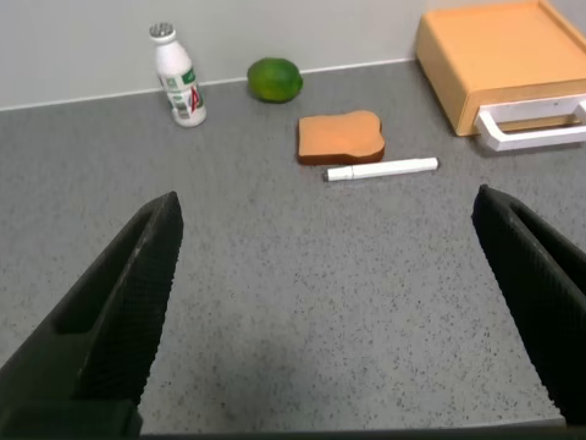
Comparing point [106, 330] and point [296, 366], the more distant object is point [296, 366].
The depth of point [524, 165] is 51 cm.
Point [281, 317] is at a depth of 41 cm.
